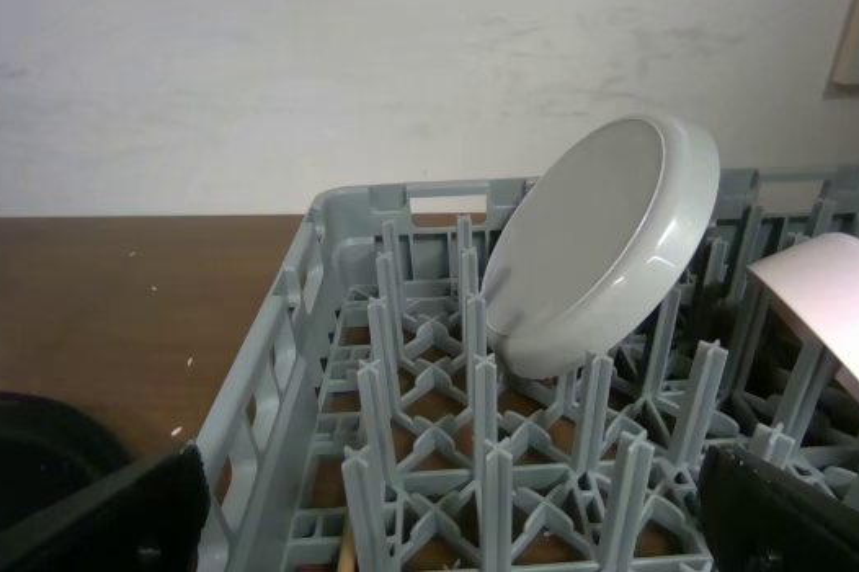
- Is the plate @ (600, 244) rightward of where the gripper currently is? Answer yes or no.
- yes
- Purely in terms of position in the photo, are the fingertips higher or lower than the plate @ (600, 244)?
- lower
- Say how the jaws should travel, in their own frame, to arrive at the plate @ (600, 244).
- right by 0.075 m, down by 0.029 m, forward by 0.190 m
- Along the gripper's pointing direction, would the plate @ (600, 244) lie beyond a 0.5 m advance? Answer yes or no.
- no
